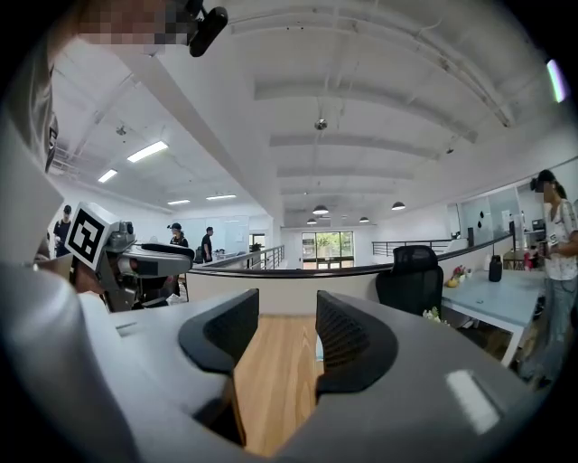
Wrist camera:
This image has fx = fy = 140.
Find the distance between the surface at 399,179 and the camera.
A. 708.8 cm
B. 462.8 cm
B

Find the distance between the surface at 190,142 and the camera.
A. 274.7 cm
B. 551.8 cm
A

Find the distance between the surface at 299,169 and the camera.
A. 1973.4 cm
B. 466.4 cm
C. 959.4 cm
B

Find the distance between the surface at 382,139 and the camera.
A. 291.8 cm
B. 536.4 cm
A

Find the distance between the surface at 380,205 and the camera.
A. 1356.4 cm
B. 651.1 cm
B

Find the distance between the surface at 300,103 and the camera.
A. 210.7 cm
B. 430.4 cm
A

